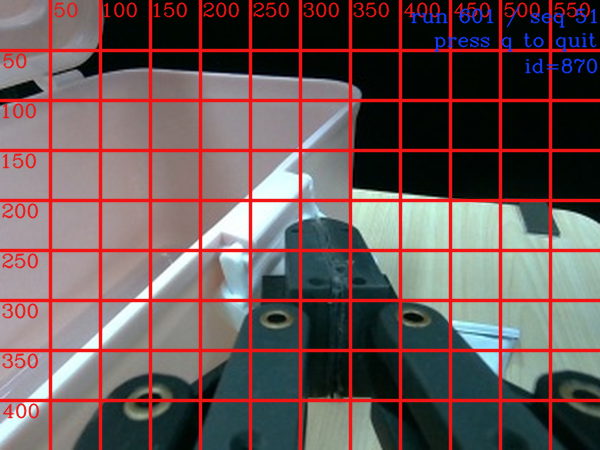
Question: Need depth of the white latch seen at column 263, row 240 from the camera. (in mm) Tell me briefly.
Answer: About 87 mm from the camera.

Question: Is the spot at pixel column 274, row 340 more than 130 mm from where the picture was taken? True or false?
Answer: false

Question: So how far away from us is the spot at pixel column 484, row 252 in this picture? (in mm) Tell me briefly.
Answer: Looks like 284 mm.

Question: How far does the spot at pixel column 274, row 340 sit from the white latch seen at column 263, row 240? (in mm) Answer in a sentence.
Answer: That's roughly 28 mm.

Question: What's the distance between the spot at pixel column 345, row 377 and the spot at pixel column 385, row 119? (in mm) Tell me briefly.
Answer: approx 764 mm

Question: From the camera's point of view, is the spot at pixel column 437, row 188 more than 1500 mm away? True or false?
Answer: false

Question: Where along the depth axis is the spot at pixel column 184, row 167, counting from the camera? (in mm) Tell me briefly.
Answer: Around 259 mm.

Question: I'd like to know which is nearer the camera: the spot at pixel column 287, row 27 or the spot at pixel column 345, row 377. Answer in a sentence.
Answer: Pretty sure it's the spot at pixel column 345, row 377.

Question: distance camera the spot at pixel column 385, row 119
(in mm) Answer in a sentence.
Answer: It's 790 mm away.

